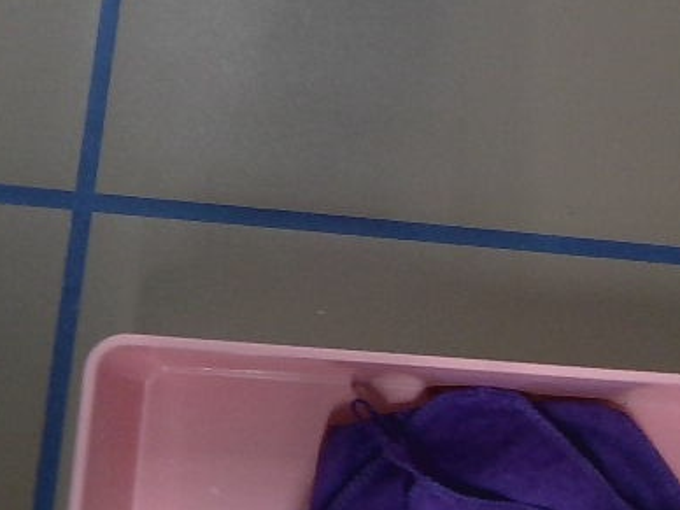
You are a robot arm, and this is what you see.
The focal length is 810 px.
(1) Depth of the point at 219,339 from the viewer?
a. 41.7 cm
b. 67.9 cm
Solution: a
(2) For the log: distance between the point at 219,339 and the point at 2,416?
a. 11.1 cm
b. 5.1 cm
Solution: a
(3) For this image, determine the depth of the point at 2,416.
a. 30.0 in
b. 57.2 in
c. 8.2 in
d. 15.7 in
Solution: d
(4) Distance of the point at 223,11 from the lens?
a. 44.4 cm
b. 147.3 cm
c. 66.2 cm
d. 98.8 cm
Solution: a
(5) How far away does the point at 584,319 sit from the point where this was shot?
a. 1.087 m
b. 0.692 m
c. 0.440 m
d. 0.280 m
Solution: c
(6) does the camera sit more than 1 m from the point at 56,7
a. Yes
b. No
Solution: b
